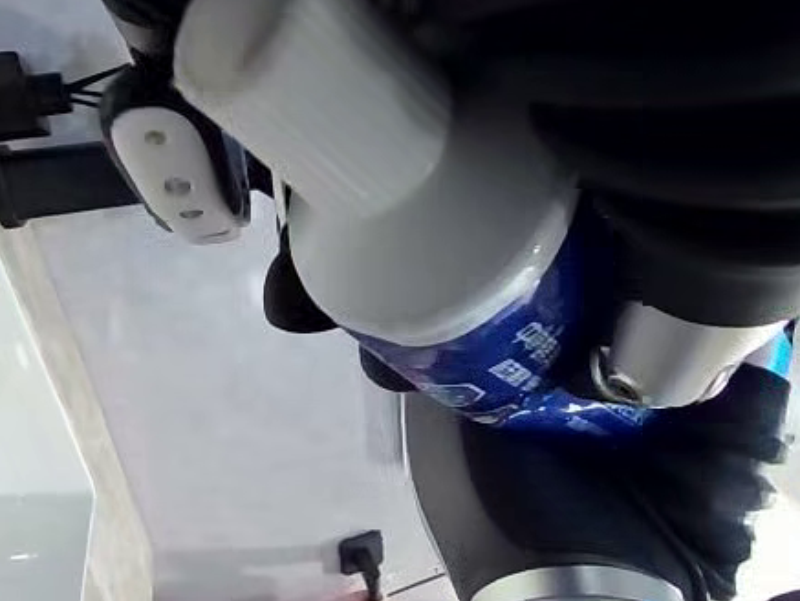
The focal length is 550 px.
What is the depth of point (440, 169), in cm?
6.1
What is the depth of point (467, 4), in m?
0.05
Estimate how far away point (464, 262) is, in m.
0.06
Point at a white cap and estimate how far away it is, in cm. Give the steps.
Location: (288, 57)
Edges: (248, 145), (378, 14)
Apparent span = √((378 − 248)² + (145 − 14)²) = 185 px
True span ≈ 1.8 cm
Depth = focal length × true span ÷ apparent span = 550 × 1.8 ÷ 185 = 5.4 cm
